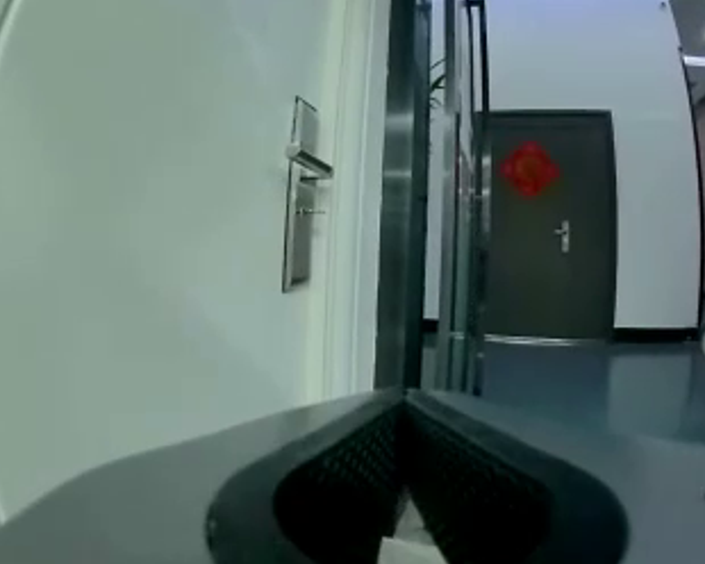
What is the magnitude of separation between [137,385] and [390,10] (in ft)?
3.570

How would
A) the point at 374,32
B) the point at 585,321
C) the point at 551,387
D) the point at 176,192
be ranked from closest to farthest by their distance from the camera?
the point at 176,192 → the point at 374,32 → the point at 551,387 → the point at 585,321

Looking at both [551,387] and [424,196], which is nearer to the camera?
[424,196]

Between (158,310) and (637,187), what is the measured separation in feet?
12.746

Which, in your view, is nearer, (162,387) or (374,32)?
(162,387)

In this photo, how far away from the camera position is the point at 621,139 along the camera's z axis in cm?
262.3

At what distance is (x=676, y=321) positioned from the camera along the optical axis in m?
2.608

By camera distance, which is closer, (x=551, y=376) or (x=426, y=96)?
(x=426, y=96)

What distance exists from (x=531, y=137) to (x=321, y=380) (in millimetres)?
3349

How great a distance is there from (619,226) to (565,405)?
2043 mm

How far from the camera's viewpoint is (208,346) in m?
0.429

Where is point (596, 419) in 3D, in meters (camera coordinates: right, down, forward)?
(1.331, 0.835, 1.635)

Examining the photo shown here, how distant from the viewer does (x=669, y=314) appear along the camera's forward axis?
2630mm

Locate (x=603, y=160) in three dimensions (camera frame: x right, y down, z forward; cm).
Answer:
(249.5, -113.9, 271.8)

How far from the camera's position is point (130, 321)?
32.6 centimetres

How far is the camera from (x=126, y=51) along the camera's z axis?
261 mm

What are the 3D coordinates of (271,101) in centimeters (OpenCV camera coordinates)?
(-13.2, -27.4, 48.0)

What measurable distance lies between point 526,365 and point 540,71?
2.958 meters

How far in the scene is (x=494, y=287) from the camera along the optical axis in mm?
3229

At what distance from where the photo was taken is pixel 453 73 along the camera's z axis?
0.837 meters

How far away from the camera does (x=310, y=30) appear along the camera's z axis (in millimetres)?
533

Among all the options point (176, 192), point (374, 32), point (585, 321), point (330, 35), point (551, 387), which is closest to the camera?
point (176, 192)

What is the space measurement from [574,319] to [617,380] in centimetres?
102.0
